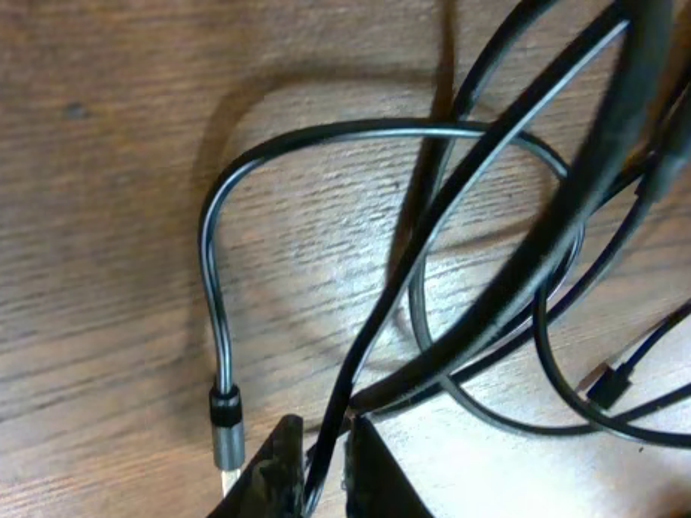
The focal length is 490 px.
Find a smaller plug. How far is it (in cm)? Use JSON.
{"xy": [612, 382], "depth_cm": 20.1}
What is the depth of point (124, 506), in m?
0.133
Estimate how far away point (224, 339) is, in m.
0.111
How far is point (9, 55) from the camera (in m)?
0.071
